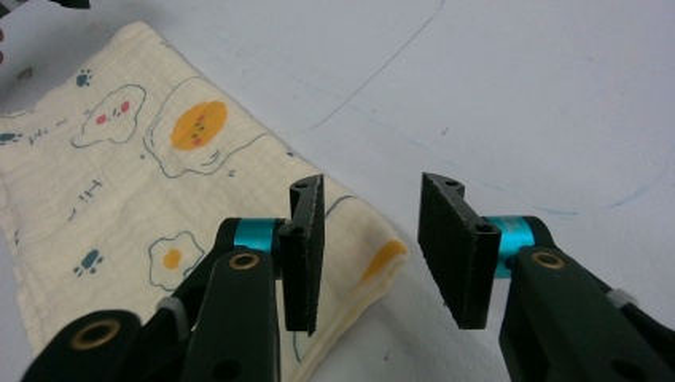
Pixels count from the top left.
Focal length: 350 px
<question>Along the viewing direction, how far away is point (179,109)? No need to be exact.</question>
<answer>22 cm</answer>
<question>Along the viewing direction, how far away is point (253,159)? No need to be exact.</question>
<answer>18 cm</answer>
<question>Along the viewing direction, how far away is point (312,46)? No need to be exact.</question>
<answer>22 cm</answer>
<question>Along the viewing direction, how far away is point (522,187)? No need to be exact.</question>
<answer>14 cm</answer>
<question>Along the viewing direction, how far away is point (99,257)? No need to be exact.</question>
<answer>18 cm</answer>
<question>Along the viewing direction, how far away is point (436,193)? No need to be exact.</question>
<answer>9 cm</answer>
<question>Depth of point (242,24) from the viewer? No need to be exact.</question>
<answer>26 cm</answer>
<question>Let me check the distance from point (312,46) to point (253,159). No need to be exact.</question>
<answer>9 cm</answer>
